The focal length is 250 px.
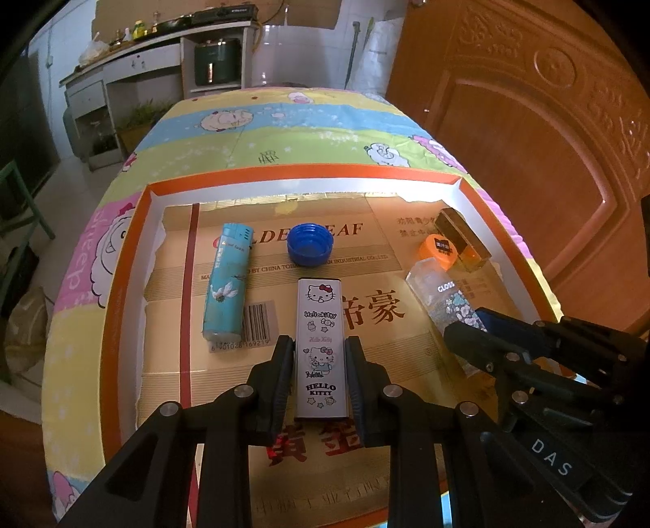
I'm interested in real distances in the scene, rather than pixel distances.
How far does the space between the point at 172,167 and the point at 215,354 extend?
22.4cm

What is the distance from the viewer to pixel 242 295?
13.9cm

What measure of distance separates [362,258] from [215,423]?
0.467 ft

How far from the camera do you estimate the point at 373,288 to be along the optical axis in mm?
162

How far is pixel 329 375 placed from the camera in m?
0.111

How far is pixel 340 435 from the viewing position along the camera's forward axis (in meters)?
0.103

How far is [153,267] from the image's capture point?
150 millimetres

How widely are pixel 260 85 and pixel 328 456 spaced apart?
1.805 meters

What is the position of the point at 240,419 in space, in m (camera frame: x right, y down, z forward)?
(-0.025, 0.043, 0.065)

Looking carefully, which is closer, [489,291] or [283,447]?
[283,447]

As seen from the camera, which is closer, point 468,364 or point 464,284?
point 468,364

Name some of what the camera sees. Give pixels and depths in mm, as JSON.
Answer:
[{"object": "teal lighter", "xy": [228, 280], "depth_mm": 139}, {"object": "white cat tin", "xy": [321, 325], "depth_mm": 126}, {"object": "blue cap", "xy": [310, 245], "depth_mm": 165}]

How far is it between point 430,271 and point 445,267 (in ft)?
0.106

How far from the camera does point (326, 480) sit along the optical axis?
0.087 m

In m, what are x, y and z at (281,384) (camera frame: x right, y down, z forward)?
(-0.015, 0.040, 0.087)

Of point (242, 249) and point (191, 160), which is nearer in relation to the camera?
point (242, 249)

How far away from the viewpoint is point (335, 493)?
0.272 ft

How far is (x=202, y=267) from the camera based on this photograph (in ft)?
0.510
